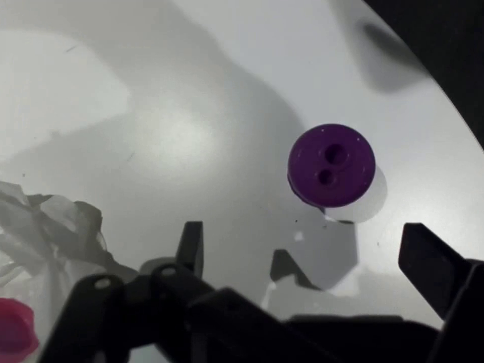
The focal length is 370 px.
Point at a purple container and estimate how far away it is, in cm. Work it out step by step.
Position in the image: (331, 160)
Opposite edges: (288, 165), (375, 165)
Size in the image = 375 - 288 = 87 px
Real size ≈ 4.4 cm
Distance = focal length * real size / size in the image = 370 * 4.4 / 87 = 18.7 cm
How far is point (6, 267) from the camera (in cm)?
26.9
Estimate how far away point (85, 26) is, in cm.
27.9
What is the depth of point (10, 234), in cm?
21.5
